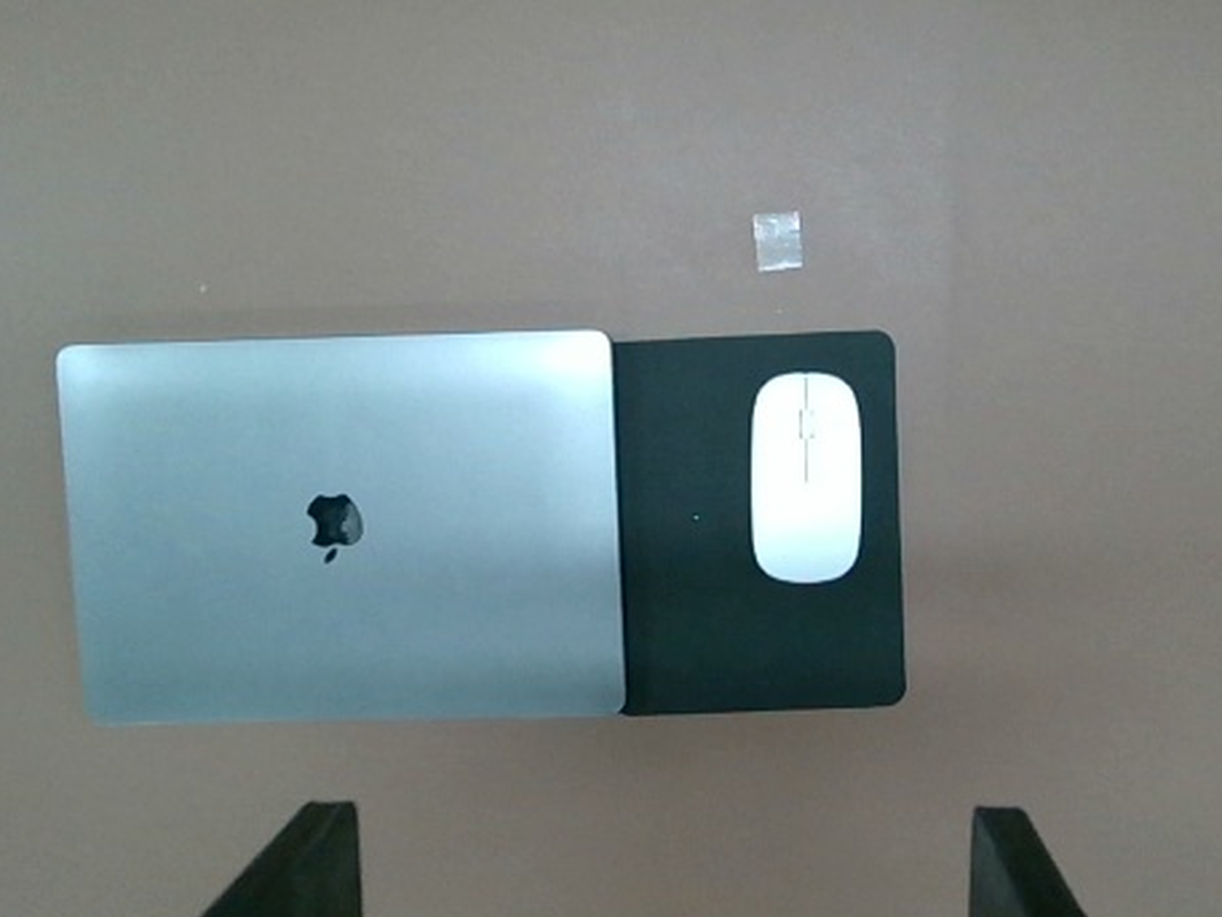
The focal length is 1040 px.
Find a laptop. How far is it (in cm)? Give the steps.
Pixel: (330, 528)
Opposite edges: (69, 536), (617, 522)
Span in pixels = √((617 - 69)² + (536 - 522)²) = 548 px
Real span ≈ 30.1 cm
Depth = focal length · real span / span in pixels = 1040 · 30.1 / 548 = 57.1 cm
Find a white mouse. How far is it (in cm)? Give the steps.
Pixel: (806, 447)
Opposite edges: (806, 372), (806, 581)
Span in pixels = 581 - 372 = 209 px
Real span ≈ 11.3 cm
Depth = focal length · real span / span in pixels = 1040 · 11.3 / 209 = 56.2 cm
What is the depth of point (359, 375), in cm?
55.3
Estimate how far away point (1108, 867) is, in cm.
57.6
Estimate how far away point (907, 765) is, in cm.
57.4
